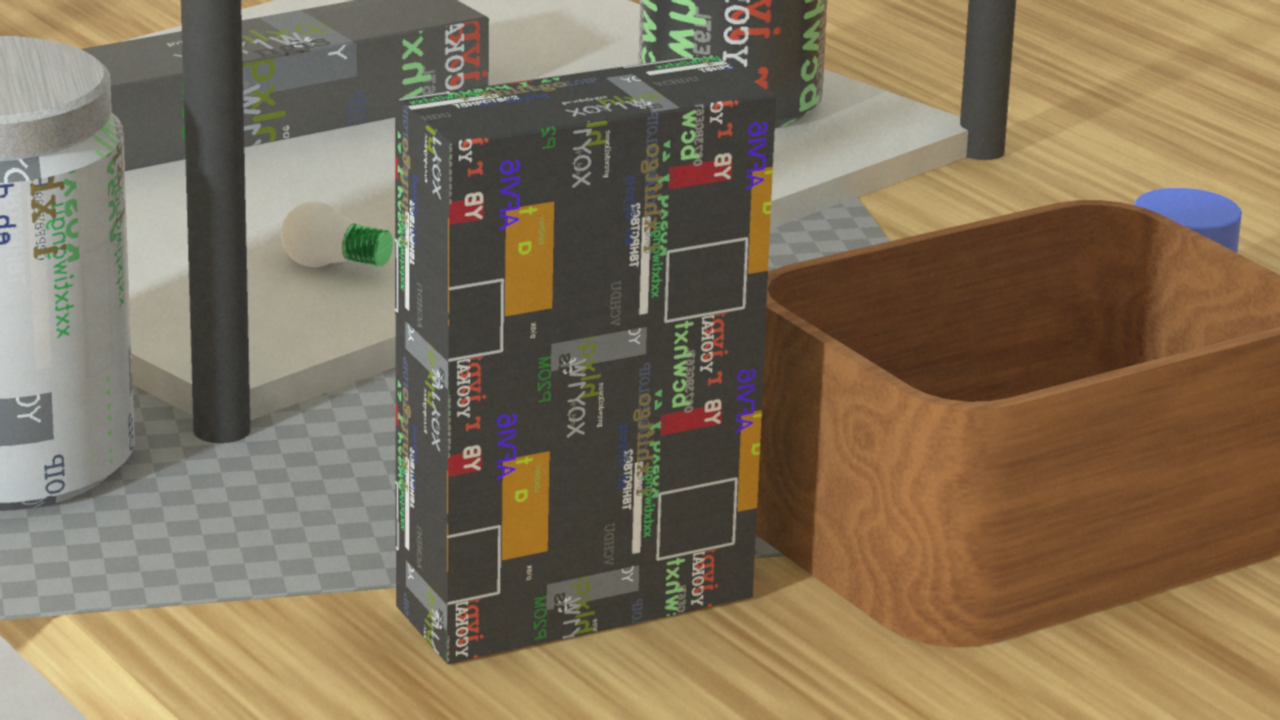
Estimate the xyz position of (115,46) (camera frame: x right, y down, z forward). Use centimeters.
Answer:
(-20.9, -12.5, 136.7)

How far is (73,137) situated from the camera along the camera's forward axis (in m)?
1.065

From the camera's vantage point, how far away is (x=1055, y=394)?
101.8 cm

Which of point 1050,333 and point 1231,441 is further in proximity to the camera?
point 1050,333

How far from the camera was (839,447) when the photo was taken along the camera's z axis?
41.41 inches

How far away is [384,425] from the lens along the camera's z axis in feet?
3.839

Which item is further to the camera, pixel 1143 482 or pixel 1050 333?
pixel 1050 333

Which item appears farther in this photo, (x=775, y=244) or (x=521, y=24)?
(x=521, y=24)

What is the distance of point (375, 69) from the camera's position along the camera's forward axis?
1.391m

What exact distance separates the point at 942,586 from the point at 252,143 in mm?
446

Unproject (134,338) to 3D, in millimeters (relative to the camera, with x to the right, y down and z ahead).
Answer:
(-177, -8, 1201)

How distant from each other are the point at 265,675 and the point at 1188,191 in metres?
0.439

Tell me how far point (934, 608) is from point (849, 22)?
580 millimetres

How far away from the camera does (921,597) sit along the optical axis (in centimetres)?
103.7

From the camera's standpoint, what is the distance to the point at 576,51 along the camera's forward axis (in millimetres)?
1486

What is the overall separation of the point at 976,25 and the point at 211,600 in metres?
0.479

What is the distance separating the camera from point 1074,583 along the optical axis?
1.054 metres
